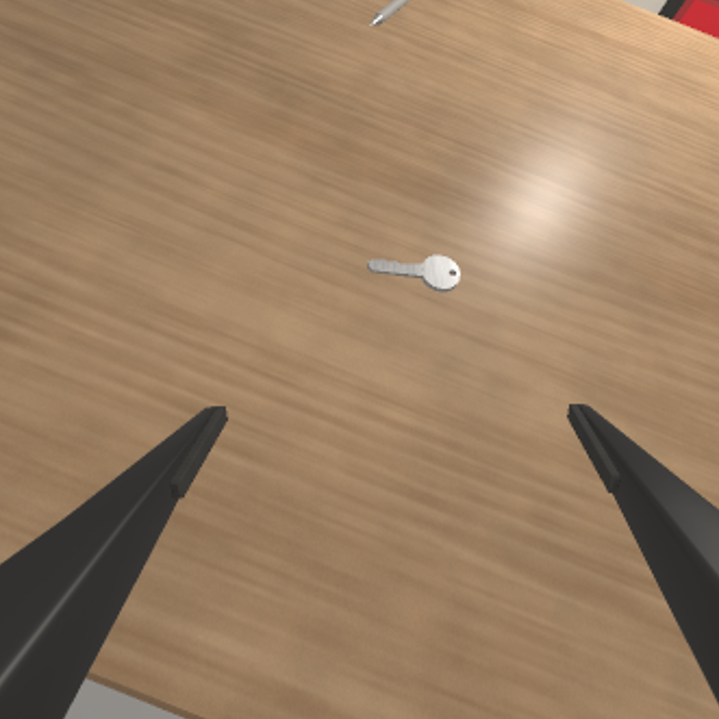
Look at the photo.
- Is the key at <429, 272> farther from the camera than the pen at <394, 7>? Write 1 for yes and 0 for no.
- 0
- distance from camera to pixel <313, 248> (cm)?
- In this image, the depth of pixel <313, 248> is roughly 22.0 cm.
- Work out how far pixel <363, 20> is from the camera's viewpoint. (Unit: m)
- In camera coordinates, pixel <363, 20> has a depth of 0.306 m.
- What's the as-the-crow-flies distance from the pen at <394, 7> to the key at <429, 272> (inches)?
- The real-world distance between the pen at <394, 7> and the key at <429, 272> is approximately 10.9 in.
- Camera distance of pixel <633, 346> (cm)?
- From where the picture was taken, pixel <633, 346> is about 21.9 cm away.
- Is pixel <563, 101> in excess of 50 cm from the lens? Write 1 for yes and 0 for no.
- 0
